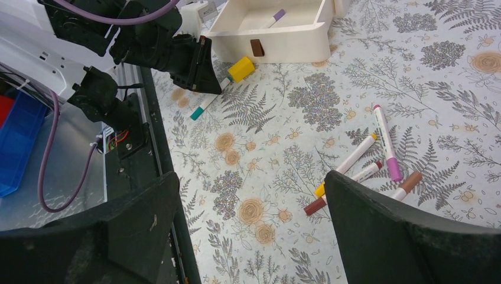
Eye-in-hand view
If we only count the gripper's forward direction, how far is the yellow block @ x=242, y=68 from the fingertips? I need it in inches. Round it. 15 in.
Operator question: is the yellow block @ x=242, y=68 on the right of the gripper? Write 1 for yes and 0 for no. 0
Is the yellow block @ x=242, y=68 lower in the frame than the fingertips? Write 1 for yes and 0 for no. 0.
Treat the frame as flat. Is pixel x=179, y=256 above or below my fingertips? Below.
